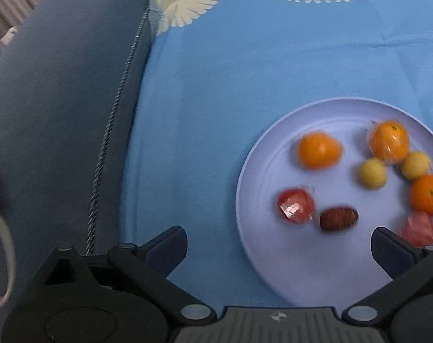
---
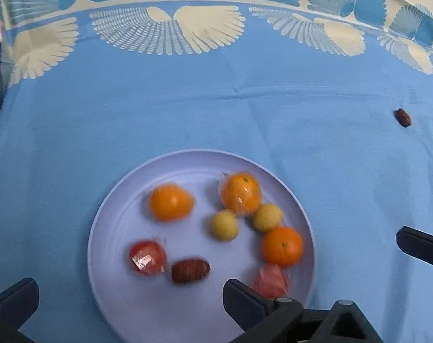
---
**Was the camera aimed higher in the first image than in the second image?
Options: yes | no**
no

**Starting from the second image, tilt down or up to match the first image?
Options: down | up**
down

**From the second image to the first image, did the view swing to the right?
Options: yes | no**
no

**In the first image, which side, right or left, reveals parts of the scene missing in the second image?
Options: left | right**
left

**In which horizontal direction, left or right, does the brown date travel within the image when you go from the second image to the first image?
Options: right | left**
right

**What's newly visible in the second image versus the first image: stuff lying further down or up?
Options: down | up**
up

